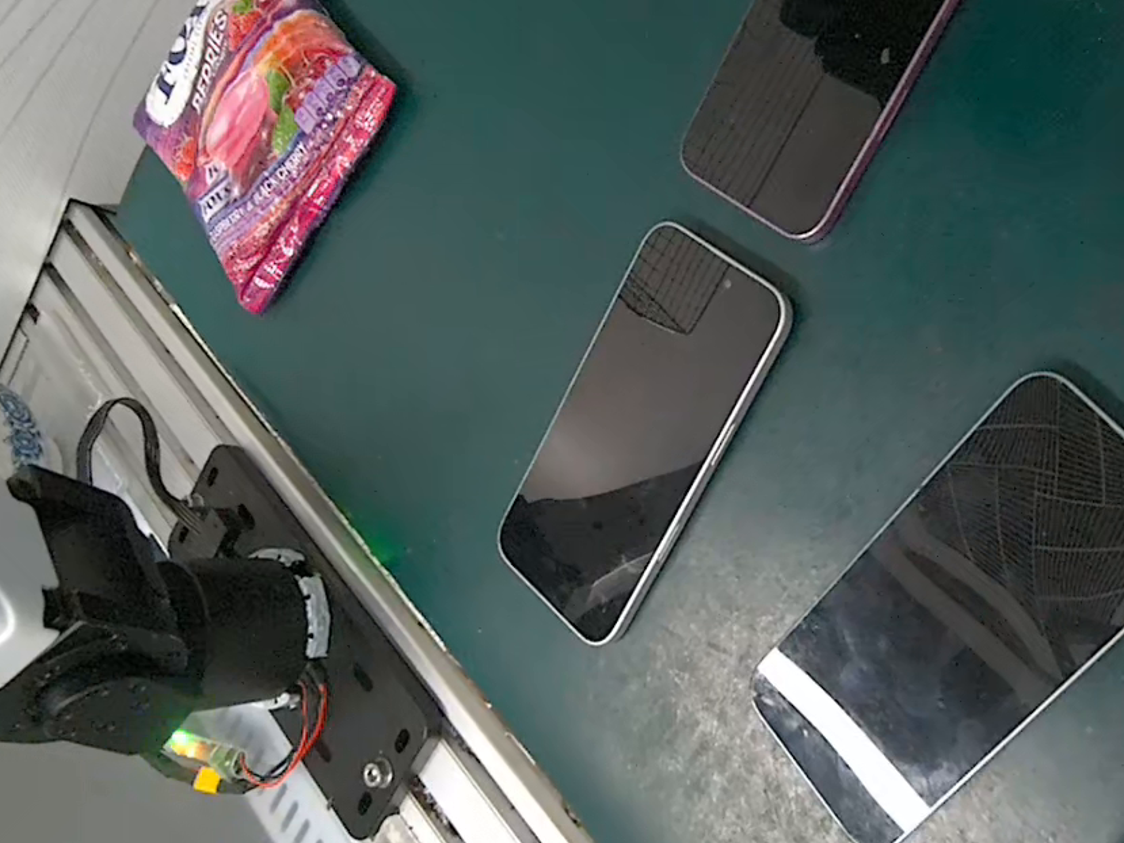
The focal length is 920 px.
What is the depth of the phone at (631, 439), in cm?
34.9
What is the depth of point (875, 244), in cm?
32.1
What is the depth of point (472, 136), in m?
0.417
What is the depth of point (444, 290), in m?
0.418
